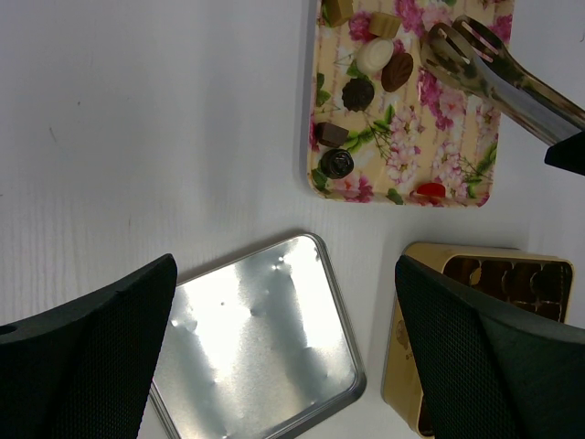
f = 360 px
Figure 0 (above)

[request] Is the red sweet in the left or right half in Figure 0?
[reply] right
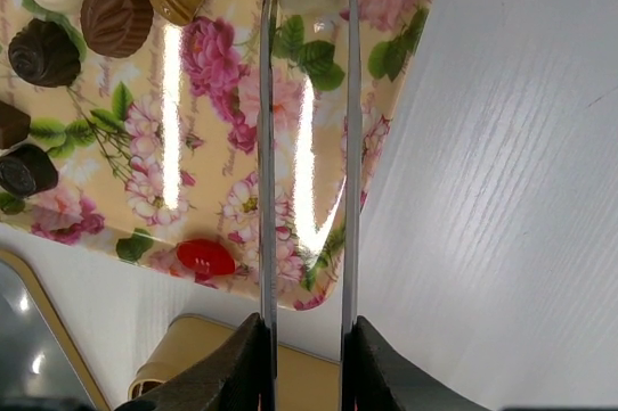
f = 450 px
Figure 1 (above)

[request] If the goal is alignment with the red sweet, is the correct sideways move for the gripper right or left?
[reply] left
